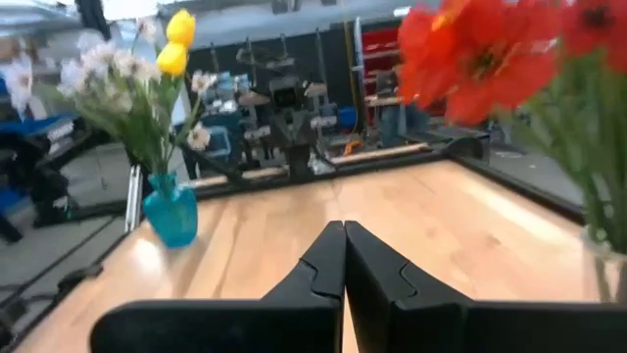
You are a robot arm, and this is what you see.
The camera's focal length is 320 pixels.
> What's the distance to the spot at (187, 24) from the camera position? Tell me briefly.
Measured from the camera, the spot at (187, 24) is 42.9 cm away.
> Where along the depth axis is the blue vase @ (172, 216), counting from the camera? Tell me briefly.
The blue vase @ (172, 216) sits 51.9 cm from the camera.
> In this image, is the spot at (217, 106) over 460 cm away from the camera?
no
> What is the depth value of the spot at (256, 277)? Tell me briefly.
The spot at (256, 277) appears at a camera distance of 42.4 cm.
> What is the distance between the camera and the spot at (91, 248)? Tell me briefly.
Along the camera's viewing axis, the spot at (91, 248) is 58.1 cm out.
